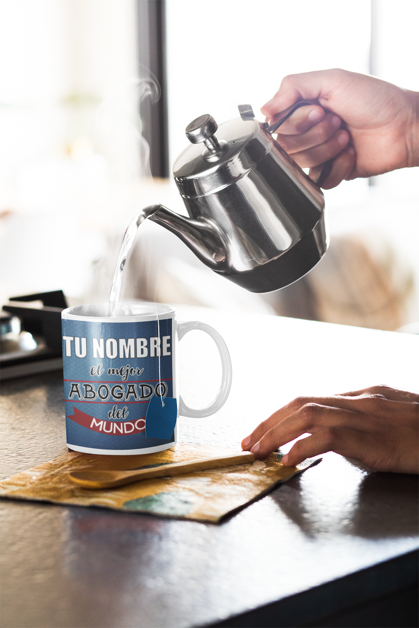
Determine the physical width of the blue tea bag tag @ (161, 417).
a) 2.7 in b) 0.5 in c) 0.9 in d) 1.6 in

c)

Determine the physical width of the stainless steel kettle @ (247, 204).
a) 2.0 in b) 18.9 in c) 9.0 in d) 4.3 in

d)

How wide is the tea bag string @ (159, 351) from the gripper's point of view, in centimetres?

0.1 cm.

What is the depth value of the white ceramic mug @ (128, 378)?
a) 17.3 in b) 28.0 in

b)

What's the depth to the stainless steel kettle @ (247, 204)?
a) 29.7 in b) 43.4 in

a)

